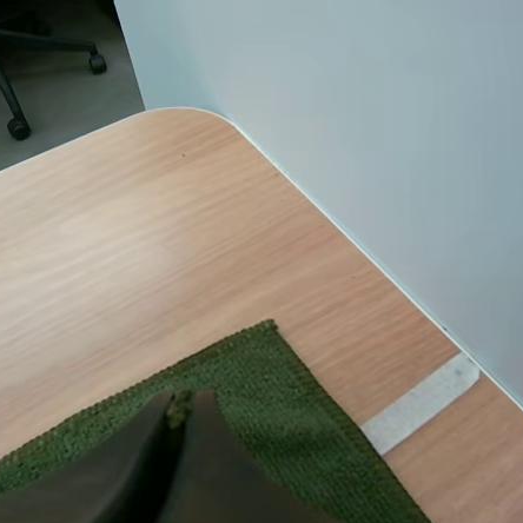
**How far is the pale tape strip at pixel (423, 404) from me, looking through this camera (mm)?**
I'd say 164 mm.

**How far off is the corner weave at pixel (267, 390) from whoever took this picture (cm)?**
That's 16.9 cm.

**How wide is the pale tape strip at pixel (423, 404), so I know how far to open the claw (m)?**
Looks like 0.012 m.

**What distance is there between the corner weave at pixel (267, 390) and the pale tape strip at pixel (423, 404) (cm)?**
Roughly 5.6 cm in a straight line.

